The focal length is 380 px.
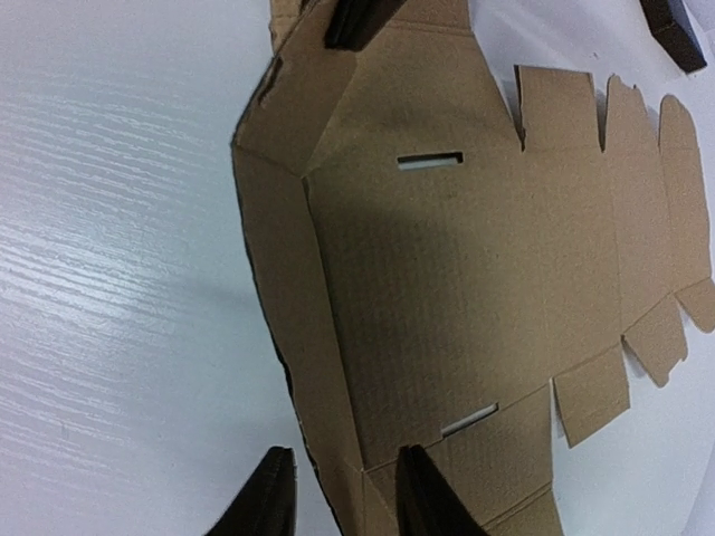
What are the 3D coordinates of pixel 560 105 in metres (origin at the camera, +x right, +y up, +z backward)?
(0.108, 0.084, -0.164)

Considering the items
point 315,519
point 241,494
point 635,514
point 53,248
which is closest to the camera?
point 241,494

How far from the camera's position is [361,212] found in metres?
0.13

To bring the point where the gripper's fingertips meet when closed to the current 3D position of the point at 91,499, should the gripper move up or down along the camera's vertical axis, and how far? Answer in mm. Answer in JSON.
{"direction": "down", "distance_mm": 29}

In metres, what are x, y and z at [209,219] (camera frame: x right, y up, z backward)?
(-0.045, 0.016, -0.116)

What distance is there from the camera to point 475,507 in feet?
0.49

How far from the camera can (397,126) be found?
0.451 feet

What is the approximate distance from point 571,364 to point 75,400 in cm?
21.5

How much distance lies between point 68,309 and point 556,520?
0.26 meters

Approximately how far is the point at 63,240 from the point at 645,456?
1.204ft

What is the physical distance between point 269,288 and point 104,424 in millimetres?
74

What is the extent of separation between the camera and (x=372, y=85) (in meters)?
0.14

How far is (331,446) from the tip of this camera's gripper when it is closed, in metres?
0.04

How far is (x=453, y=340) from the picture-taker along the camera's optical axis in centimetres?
14.4

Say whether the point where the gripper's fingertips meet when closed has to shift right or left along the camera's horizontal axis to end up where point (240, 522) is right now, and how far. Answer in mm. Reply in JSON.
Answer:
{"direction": "left", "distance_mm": 20}

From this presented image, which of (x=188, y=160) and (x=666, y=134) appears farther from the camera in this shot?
(x=666, y=134)

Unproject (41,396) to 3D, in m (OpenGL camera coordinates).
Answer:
(-0.102, -0.043, -0.094)

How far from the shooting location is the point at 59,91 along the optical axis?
0.321ft

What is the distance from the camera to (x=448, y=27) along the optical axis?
14.9cm

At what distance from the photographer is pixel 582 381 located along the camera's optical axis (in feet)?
0.57

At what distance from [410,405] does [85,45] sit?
0.18 metres

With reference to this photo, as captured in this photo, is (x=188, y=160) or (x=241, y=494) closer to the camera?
(x=241, y=494)

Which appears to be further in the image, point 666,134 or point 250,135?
point 666,134

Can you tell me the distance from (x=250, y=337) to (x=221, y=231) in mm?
35

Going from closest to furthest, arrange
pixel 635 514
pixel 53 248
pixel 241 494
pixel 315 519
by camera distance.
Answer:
pixel 241 494
pixel 53 248
pixel 315 519
pixel 635 514

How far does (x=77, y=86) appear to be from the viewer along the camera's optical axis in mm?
100

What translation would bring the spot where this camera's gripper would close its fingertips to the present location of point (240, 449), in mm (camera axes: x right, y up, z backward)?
(-36, -9, -24)
